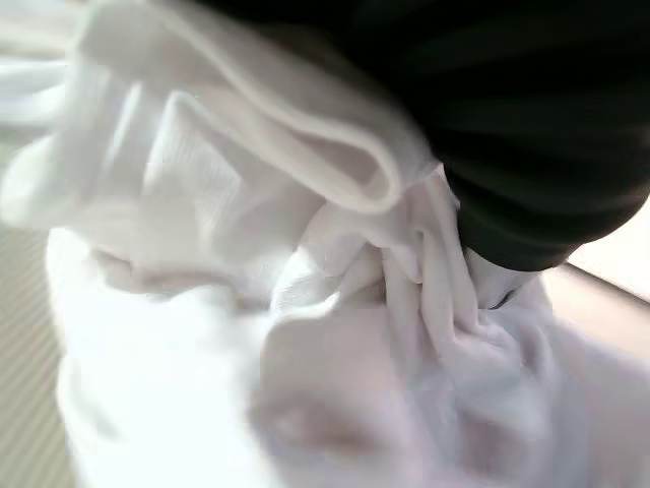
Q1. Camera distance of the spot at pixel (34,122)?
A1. 6.9 cm.

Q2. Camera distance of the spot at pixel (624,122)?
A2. 3.3 cm.

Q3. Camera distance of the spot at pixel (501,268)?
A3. 7.9 cm.

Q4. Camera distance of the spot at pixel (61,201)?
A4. 6.0 cm.

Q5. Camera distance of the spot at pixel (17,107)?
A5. 7.0 cm.

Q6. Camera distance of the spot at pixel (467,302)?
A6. 8.0 cm.

